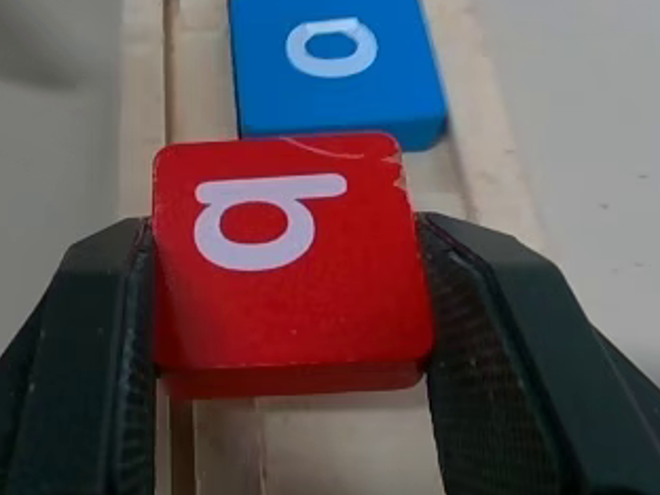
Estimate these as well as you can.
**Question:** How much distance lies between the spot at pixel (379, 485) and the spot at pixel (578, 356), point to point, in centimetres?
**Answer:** They're about 4.5 cm apart.

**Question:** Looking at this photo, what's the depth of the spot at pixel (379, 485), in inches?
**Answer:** Approximately 4.3 in.

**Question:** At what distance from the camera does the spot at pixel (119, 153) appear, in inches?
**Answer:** 4.9 in.

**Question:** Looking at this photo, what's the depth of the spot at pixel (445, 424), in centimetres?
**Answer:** Roughly 8.9 cm from the viewpoint.

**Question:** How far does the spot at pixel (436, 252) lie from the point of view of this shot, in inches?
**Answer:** Somewhere near 3.6 in.

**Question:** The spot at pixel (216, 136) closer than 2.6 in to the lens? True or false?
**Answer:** false

